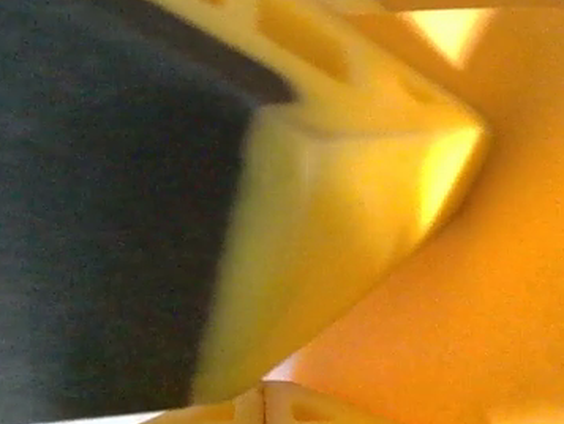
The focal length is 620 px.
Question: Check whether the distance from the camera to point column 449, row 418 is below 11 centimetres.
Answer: Yes.

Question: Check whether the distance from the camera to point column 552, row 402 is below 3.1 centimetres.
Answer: No.

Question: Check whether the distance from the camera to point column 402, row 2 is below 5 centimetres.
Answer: No.

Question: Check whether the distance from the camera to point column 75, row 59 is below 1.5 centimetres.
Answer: No.

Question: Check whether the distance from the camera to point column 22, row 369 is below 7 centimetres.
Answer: Yes.

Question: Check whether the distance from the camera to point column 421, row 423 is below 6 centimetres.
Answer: No.

